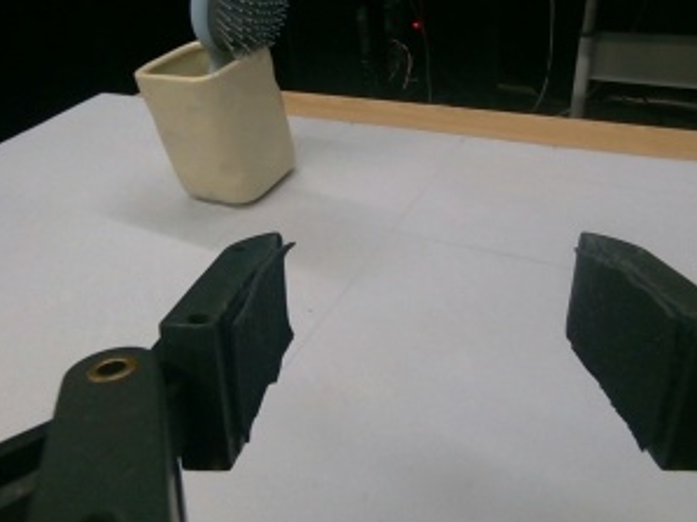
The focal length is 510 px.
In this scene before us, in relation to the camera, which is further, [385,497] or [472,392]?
[472,392]

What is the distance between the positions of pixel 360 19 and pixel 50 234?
62.29 inches

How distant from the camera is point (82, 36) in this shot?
52.10 inches

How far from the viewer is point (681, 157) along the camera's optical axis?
404 mm

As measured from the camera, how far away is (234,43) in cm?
36.0

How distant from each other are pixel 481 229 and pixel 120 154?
1.269 feet

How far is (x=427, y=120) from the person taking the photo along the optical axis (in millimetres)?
530

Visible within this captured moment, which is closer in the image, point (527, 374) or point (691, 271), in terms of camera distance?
point (527, 374)

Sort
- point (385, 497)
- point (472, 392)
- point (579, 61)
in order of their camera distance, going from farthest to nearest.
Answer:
1. point (579, 61)
2. point (472, 392)
3. point (385, 497)

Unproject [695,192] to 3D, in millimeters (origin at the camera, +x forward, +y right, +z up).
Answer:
(333, 242, 48)

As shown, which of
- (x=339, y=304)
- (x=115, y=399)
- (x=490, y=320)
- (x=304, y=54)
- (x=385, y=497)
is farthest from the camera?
(x=304, y=54)

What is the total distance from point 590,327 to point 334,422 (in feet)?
0.578

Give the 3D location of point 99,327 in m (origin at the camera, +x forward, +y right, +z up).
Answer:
(0.332, -0.156, -0.042)

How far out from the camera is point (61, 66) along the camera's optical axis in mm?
1293

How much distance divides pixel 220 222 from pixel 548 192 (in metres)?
0.251

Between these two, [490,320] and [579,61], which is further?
[579,61]

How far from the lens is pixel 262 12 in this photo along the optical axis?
35.7 centimetres

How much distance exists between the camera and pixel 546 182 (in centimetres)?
37.2

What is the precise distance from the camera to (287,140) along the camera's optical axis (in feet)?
1.393

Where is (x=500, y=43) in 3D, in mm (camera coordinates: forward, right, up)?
(1608, 496, 712)

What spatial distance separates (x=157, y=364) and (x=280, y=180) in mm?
379

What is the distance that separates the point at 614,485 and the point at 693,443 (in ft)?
0.512

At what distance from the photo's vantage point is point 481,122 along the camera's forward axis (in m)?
0.508
